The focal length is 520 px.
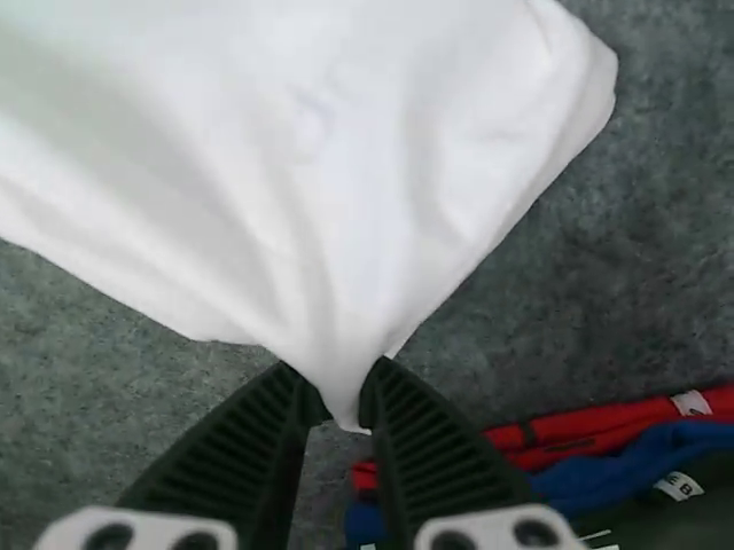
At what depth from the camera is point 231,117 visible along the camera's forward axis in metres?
0.141

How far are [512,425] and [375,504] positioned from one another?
60mm

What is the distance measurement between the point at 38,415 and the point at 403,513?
16.4 centimetres

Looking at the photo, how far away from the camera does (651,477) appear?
0.559ft

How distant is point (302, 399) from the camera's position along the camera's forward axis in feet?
0.364

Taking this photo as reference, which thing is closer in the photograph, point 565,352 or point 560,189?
point 560,189

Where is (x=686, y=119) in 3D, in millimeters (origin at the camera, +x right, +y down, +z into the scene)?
(98, -50, 166)

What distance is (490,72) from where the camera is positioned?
0.140 m

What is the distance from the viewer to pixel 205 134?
0.141 m

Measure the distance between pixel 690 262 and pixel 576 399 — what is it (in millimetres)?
65

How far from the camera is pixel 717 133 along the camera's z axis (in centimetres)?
16.8

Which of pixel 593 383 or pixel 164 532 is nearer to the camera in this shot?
pixel 164 532

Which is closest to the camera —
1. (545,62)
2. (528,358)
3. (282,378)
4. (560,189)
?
(282,378)

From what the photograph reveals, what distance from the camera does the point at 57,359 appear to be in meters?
0.178

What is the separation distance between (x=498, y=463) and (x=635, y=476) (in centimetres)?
11.0

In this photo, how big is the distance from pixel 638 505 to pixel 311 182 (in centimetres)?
14.1

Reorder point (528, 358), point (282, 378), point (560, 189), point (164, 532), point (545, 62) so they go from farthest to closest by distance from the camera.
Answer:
1. point (528, 358)
2. point (560, 189)
3. point (545, 62)
4. point (282, 378)
5. point (164, 532)

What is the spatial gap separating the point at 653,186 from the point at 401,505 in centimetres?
14.2

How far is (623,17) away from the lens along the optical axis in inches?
6.03

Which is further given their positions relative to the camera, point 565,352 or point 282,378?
point 565,352

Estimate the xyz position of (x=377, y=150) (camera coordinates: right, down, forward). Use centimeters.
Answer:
(0.0, -3.4, 14.1)

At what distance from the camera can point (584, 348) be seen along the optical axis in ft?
0.637

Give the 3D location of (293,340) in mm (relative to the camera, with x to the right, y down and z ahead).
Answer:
(-22, 17, 133)
